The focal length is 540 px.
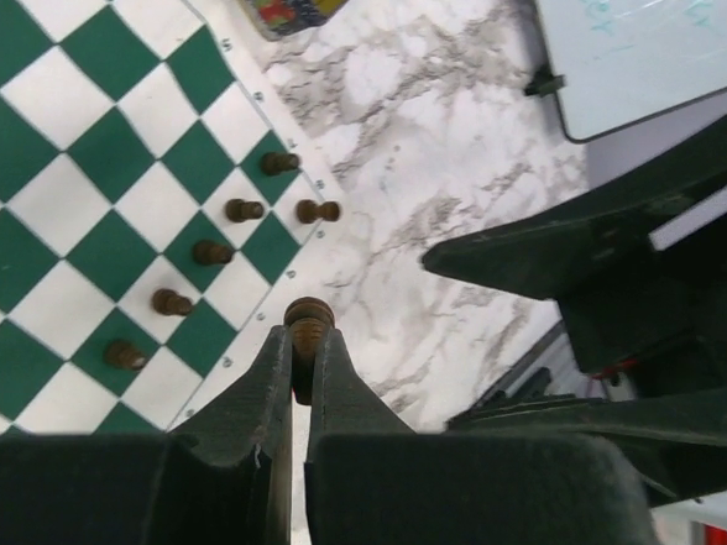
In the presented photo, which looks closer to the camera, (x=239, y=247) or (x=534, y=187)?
(x=239, y=247)

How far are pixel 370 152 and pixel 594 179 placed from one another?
1.473 feet

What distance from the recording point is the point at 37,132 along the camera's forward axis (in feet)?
0.807

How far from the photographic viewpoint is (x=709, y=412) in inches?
6.16

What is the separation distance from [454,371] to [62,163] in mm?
393

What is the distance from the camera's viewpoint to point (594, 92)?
22.92 inches

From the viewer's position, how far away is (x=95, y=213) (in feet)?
0.882

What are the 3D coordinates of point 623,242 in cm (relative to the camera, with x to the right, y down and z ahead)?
(10.0, -1.1, 21.1)

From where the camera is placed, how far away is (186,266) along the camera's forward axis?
309 mm

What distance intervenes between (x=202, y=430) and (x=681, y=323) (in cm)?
18.6

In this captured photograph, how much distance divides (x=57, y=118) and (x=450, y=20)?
1.157 feet

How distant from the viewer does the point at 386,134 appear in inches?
16.87

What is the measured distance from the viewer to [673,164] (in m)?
0.196

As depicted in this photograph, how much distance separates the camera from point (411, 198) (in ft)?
1.503

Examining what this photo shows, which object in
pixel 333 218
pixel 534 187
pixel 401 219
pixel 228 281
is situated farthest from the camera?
pixel 534 187

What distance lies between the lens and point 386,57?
0.421 meters

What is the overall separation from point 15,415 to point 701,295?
30.3 centimetres

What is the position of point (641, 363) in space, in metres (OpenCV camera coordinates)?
(0.111, 0.037, 0.220)

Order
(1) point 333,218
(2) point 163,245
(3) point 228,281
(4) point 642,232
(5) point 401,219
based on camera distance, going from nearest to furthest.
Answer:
(4) point 642,232 → (2) point 163,245 → (3) point 228,281 → (1) point 333,218 → (5) point 401,219

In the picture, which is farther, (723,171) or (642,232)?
(642,232)

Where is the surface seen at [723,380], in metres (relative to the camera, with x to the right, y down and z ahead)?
(0.120, 0.036, 0.184)

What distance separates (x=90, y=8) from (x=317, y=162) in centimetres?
16.6

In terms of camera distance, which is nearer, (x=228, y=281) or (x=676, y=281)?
(x=676, y=281)
